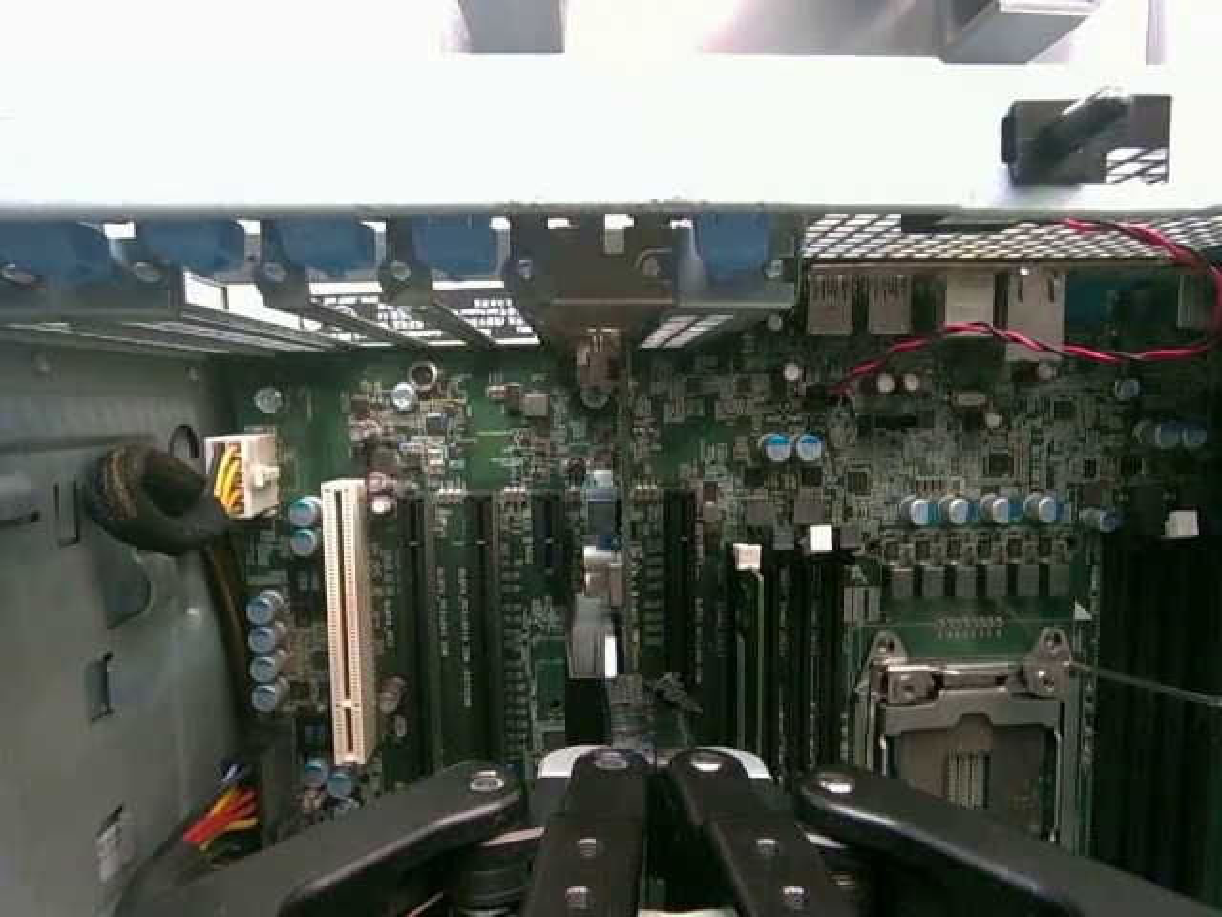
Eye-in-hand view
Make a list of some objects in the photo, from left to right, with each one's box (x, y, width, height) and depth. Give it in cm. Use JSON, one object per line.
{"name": "black cable bundle", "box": [82, 443, 149, 113], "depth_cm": 17.2}
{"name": "white power connector", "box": [204, 434, 77, 86], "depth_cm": 21.4}
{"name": "green motherboard", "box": [231, 315, 980, 533], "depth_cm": 24.0}
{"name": "blue capacitor", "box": [244, 590, 40, 35], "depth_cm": 22.8}
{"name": "blue capacitor", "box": [246, 621, 40, 34], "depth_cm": 22.8}
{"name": "blue capacitor", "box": [248, 650, 38, 34], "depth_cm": 22.8}
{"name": "blue capacitor", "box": [252, 678, 36, 35], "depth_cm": 22.9}
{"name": "blue capacitor", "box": [288, 495, 35, 34], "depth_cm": 22.7}
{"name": "blue capacitor", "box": [290, 529, 31, 29], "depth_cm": 22.7}
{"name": "blue capacitor", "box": [302, 757, 28, 32], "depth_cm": 23.3}
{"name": "white PCI slot", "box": [321, 480, 55, 284], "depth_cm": 22.1}
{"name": "blue capacitor", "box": [325, 766, 32, 34], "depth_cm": 23.4}
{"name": "black memory slot", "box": [395, 495, 48, 281], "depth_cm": 23.6}
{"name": "black memory slot", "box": [464, 495, 42, 267], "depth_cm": 23.7}
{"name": "black memory slot", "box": [531, 493, 40, 113], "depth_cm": 22.7}
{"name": "black memory slot", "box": [663, 487, 34, 203], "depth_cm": 22.9}
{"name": "blue capacitor", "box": [758, 434, 34, 30], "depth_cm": 22.8}
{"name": "black memory slot", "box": [785, 552, 30, 227], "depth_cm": 24.1}
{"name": "blue capacitor", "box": [790, 434, 33, 30], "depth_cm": 22.7}
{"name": "blue capacitor", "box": [1079, 508, 42, 25], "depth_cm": 23.5}

